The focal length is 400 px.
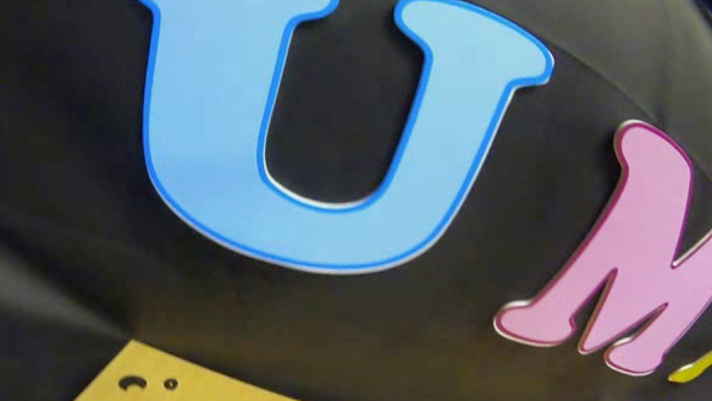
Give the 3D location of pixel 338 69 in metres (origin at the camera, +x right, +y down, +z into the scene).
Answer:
(-0.006, -0.116, 0.293)

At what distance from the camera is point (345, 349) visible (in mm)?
444

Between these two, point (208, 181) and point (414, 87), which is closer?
point (414, 87)

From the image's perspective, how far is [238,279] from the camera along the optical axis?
1.289ft

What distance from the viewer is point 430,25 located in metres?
0.275

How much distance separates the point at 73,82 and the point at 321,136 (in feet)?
0.779

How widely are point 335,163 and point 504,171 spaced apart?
14.7 cm

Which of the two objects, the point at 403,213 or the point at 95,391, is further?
the point at 95,391

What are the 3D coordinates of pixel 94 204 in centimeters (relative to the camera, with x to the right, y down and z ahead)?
(-27.2, -0.6, 34.9)

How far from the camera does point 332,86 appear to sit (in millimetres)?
299

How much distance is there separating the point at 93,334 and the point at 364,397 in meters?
0.457

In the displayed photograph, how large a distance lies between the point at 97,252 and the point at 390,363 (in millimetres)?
397

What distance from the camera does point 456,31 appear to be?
27.6cm

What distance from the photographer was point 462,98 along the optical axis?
0.300 m

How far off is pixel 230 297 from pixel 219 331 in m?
0.084

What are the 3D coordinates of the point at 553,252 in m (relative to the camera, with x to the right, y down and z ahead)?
(0.202, 0.044, 0.357)

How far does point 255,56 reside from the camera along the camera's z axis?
286 mm

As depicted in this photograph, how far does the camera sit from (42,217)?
1.166ft

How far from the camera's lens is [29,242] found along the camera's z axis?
375 mm

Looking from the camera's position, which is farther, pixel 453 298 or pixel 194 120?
pixel 453 298

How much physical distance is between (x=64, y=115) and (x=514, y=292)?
0.495 m
